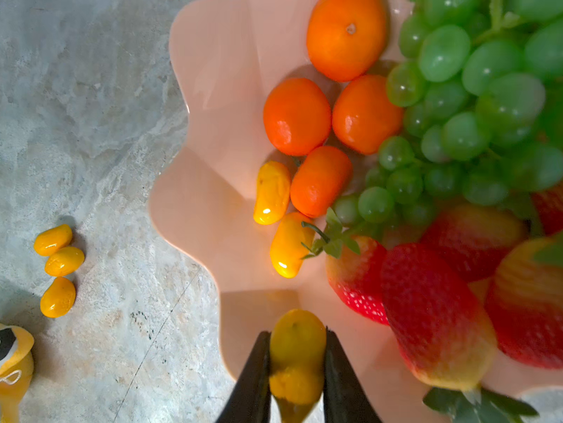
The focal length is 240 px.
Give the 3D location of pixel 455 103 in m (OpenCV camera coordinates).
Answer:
(0.075, -0.044, 0.097)

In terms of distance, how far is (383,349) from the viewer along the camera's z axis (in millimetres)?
132

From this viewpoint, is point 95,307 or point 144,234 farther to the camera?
point 95,307

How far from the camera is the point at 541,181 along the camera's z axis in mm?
84

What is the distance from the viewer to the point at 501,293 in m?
0.090

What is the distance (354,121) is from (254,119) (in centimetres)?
6.7

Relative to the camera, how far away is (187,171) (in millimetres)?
150

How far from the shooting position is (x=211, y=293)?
214mm

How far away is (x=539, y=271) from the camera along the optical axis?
0.076 meters

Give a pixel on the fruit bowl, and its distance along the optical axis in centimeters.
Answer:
(204,109), 15.0 centimeters

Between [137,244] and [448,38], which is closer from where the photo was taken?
[448,38]

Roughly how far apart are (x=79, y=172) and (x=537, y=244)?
0.358 metres

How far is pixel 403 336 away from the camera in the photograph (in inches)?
3.82

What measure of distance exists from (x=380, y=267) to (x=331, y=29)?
0.118 m

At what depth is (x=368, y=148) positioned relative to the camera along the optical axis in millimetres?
135

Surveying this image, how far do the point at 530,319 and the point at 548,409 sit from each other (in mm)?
118

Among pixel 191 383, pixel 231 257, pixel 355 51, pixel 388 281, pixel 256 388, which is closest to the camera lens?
pixel 256 388

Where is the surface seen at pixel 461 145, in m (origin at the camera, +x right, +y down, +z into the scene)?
(0.075, -0.026, 0.094)
